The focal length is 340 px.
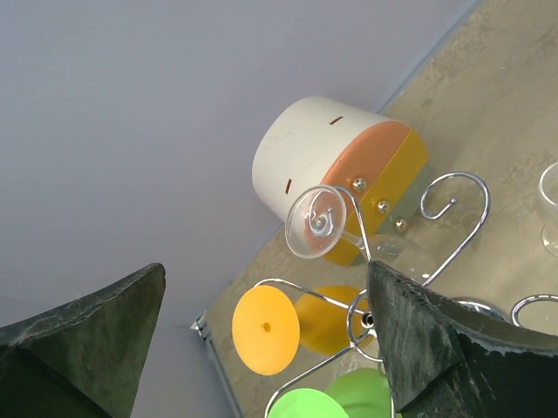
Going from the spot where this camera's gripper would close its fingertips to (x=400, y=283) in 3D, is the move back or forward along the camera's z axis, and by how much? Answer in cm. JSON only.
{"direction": "back", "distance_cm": 3.6}

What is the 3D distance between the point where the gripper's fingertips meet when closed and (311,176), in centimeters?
31.5

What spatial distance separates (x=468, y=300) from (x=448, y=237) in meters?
0.108

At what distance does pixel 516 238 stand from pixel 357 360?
319 mm

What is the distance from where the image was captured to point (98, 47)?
462 millimetres

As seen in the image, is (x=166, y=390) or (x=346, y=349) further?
(x=166, y=390)

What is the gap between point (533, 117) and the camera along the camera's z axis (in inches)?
21.51

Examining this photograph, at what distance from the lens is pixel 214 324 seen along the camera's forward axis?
81.7 centimetres

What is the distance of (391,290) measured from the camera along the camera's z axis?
115 millimetres

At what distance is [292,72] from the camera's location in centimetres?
61.4

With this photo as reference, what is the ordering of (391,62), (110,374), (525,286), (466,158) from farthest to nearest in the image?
(391,62), (466,158), (525,286), (110,374)

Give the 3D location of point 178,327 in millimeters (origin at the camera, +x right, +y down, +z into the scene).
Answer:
(-261, 288, 839)

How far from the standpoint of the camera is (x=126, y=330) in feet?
0.361

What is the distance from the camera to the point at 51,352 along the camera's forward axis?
0.074 meters

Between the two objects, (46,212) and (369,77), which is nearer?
(46,212)

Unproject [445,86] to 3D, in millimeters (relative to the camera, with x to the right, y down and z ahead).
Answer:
(322, -248, 665)

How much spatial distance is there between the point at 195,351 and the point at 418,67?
82.2 centimetres

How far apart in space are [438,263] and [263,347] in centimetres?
37.8

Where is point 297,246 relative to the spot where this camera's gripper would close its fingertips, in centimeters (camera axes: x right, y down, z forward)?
(2.1, 0.7, 16.3)

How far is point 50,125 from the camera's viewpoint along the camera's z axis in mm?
484

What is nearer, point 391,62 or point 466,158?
point 466,158

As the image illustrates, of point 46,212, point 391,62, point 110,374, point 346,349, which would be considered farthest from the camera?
point 391,62

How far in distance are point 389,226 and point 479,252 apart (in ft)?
0.462

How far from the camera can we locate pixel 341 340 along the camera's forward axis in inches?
14.47

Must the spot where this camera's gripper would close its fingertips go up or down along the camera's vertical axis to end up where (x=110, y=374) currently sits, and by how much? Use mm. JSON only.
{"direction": "down", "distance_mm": 23}

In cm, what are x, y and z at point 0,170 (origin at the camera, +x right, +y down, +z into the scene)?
(-40.9, -6.0, 48.4)

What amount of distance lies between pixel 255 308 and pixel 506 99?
57.2cm
